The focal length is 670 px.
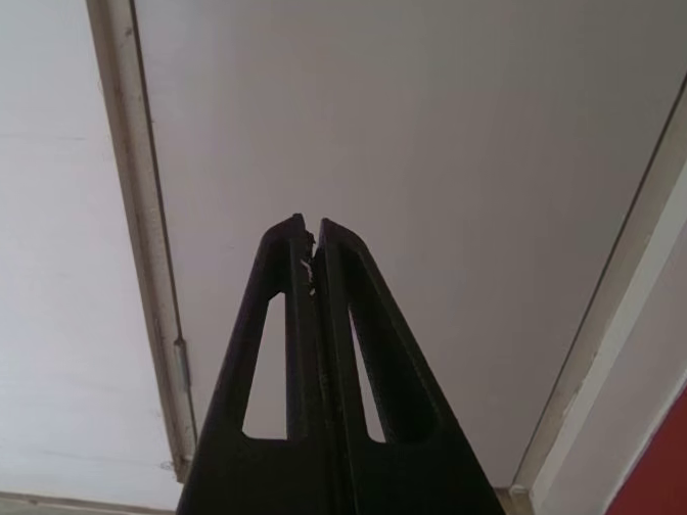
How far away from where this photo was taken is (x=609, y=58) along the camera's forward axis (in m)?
0.65

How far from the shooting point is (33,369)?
96.1 cm

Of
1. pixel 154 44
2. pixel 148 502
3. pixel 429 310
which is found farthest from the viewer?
pixel 148 502

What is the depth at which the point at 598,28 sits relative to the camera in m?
0.63

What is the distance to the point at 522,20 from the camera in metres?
0.62

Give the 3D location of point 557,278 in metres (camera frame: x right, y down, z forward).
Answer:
(0.248, 0.025, 0.826)

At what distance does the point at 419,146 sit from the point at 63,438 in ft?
2.59

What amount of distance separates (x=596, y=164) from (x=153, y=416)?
71.9 centimetres

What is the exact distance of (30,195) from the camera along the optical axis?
2.451 ft

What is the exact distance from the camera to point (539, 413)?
3.277ft

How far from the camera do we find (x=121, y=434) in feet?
3.48

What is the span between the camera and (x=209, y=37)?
638 millimetres

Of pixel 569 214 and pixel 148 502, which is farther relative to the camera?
pixel 148 502

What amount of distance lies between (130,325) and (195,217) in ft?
0.68

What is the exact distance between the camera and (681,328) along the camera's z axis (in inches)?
32.33

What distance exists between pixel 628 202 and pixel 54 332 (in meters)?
0.74

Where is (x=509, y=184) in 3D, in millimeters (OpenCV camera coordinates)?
(172, -77, 738)

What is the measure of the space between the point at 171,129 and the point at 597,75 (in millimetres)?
423

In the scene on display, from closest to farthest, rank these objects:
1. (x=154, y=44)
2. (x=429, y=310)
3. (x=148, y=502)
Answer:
(x=154, y=44) < (x=429, y=310) < (x=148, y=502)

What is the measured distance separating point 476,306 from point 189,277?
367 millimetres

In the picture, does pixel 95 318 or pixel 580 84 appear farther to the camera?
pixel 95 318

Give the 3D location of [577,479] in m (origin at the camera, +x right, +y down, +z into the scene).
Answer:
(0.344, 0.333, 1.044)
